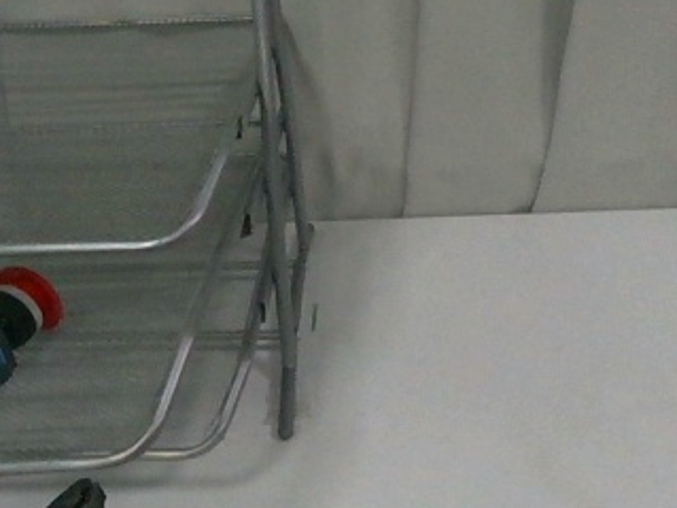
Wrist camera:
> rack visible?
Yes.
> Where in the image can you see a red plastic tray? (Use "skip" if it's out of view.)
skip
> Depth estimate for the spot at (268,39), please. Report lengths in centimeters. No need to be exact. Don't use digits.
Forty-eight centimetres.
> What's the depth of the spot at (540,94) in this frame in centimeters? No need to be exact. Don't use digits.
Seventy centimetres.
